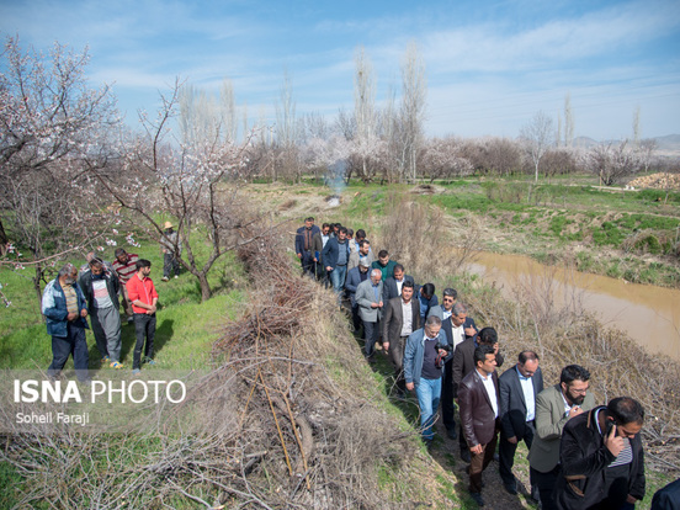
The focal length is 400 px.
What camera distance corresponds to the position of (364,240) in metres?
7.89

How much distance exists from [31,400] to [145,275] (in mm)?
2225

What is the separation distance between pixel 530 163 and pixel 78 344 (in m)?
44.3

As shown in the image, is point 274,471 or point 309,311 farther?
point 309,311

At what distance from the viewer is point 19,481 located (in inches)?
143

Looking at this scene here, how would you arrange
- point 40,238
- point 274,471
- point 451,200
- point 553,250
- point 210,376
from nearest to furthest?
point 274,471, point 210,376, point 40,238, point 553,250, point 451,200

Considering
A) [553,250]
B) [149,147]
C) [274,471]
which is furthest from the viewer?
[553,250]

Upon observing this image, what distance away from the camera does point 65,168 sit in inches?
448

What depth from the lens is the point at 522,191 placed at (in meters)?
25.8

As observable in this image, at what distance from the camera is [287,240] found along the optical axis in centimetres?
1292

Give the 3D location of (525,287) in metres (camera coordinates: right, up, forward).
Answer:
(3.80, -0.67, 8.11)

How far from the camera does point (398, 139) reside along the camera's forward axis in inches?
1587

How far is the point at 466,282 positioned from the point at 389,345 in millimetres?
5519

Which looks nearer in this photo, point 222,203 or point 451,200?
point 222,203

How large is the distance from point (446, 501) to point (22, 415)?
4.34 m

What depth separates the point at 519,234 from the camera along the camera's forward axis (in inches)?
827

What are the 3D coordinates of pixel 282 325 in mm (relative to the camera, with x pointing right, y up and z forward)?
(-911, -1132, 6458)

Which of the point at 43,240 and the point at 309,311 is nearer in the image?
the point at 309,311

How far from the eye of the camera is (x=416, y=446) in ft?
14.8

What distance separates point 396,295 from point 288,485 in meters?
3.56

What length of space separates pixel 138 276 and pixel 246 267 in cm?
579

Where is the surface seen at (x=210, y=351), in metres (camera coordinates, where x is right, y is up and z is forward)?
(-2.00, -1.49, 6.27)

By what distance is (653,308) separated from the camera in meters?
12.0
